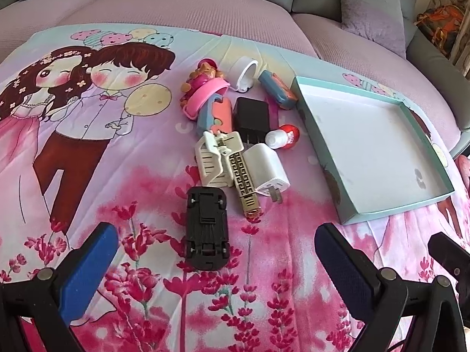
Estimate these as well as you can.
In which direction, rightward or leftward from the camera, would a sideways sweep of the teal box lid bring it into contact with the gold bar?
Leftward.
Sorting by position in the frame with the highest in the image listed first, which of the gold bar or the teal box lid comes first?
The teal box lid.
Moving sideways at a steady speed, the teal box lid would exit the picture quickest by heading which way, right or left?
Right.
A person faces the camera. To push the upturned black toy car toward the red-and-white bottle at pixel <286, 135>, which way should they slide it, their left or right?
Left.
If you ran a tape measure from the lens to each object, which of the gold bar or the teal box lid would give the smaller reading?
The gold bar.
